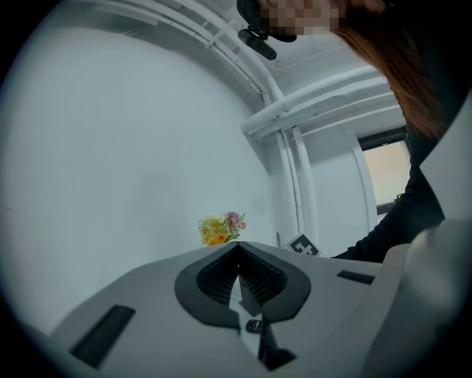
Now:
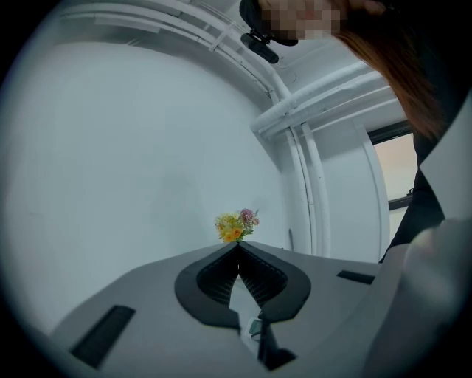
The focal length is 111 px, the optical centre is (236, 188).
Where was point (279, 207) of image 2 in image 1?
[267, 210]
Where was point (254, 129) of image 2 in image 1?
[245, 130]
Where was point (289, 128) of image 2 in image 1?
[280, 130]
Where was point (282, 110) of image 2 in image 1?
[274, 112]
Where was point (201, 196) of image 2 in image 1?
[185, 197]
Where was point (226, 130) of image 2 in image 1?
[215, 129]
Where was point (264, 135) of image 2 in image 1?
[254, 137]
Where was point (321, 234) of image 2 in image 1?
[309, 238]
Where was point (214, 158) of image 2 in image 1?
[201, 157]
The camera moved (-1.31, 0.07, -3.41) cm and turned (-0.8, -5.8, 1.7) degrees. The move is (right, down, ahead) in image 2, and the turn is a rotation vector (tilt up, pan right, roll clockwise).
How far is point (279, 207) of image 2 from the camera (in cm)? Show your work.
Same point in image 1: (267, 210)
Lens distortion: small
With the camera's turn undone = (267, 210) rotated by (0.8, 5.8, -1.7) degrees = (280, 208)
Disparity in x = 280 − 279 = 1 px, too small to triangulate
Depth ≈ 121.9 cm
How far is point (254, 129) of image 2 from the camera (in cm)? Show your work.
Same point in image 1: (245, 130)
Lens distortion: small
With the camera's turn undone = (245, 130) rotated by (0.8, 5.8, -1.7) degrees = (255, 127)
Disparity in y = 127 − 129 = -2 px, too small to triangulate
Depth ≈ 115.3 cm
